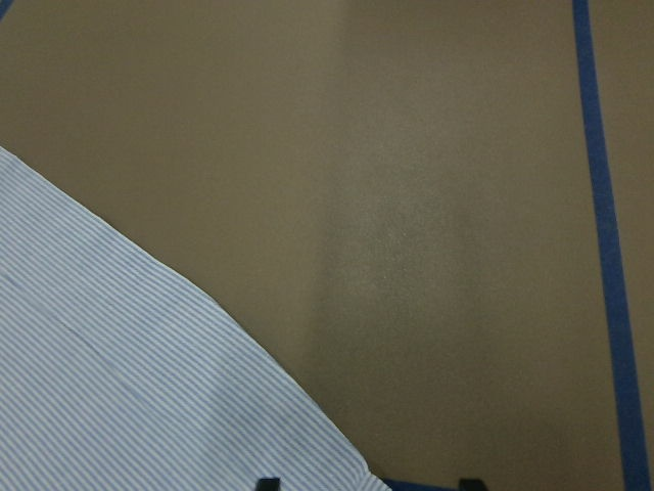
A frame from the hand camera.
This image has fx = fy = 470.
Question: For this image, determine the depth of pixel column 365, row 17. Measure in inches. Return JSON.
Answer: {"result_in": 12.0}

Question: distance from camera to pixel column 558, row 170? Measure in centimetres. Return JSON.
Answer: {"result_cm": 24.6}

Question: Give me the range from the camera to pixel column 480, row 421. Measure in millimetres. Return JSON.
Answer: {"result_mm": 196}

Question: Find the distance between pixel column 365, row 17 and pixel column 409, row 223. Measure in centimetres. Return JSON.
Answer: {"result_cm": 15.3}

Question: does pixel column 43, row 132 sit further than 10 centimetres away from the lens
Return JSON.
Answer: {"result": true}

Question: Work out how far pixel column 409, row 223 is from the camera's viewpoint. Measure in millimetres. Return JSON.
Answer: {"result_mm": 239}

